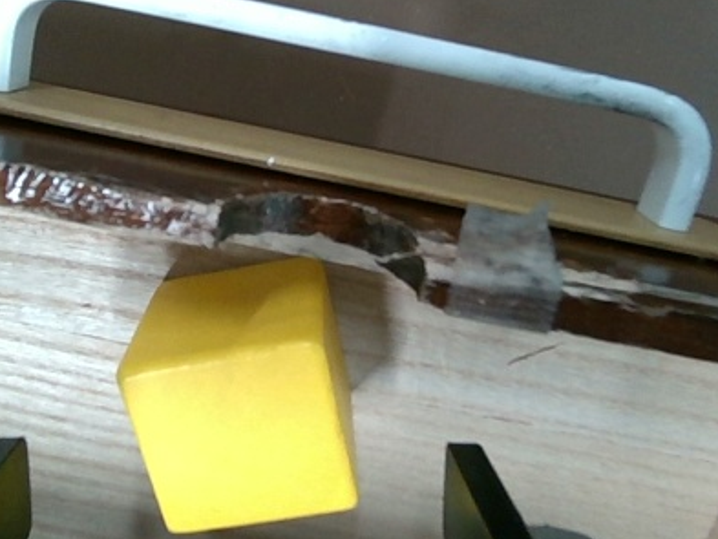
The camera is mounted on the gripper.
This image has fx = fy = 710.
Operator: If someone pokes the left side of the yellow block at pixel column 234, row 382 from the camera's perspective, does it slide closer or farther with respect to the handle?
A) farther
B) closer
Robot: B
Operator: If a caption for this image read 'the yellow block at pixel column 234, row 382 is on the left, the handle is on the right', would the caption contain an error?
A) no
B) yes
Robot: A
Operator: If this photo were flipped upside down, would the handle appear below the yellow block at pixel column 234, row 382?
A) yes
B) no
Robot: A
